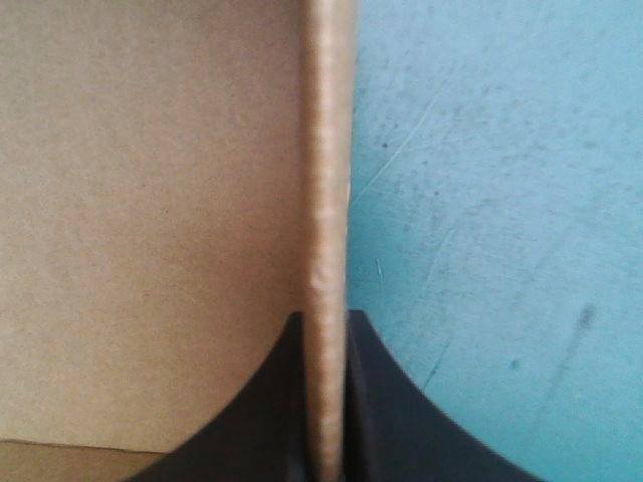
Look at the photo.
For this image, determine the depth of the spot at (536, 402).
9.1 inches
The spot at (523, 217): more than 10 inches from the lens or not? Write 1 for yes and 0 for no.
0
whats closer to the camera the spot at (234, 221) or the spot at (605, 428)
The spot at (234, 221)
Tell me the distance between the spot at (178, 214) and the spot at (536, 402).
7.2 inches
Distance of the spot at (178, 214) from the lens?
6.6 inches
depth of the spot at (108, 196)
6.6 inches
